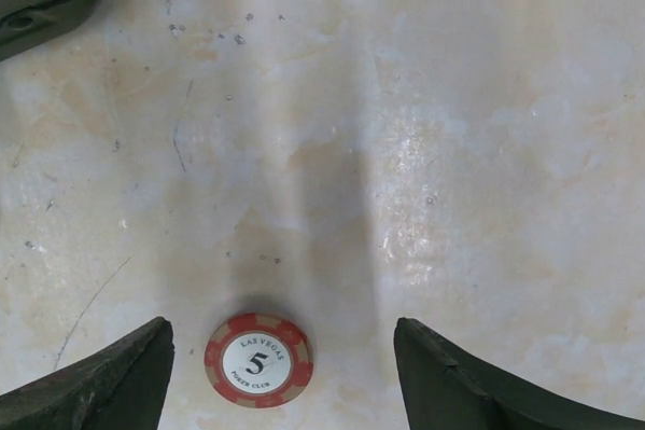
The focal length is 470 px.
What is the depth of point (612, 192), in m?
0.168
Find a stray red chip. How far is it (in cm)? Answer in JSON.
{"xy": [258, 363], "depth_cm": 18.0}
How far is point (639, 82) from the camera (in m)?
0.157
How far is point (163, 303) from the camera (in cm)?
17.8
